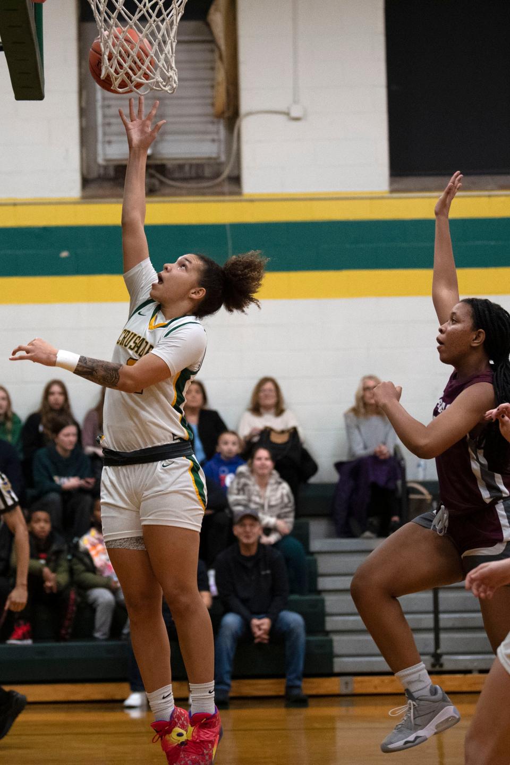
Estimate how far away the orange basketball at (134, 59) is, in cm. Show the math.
Edge pixels: (88, 60), (154, 60)
Physical size ≈ 28.6 cm
Size in the image = 154 − 88 = 66 px
Focal length ≈ 1890 px
Depth = focal length × physical size / size in the image = 1890 × 28.6 / 66 = 819.0 cm
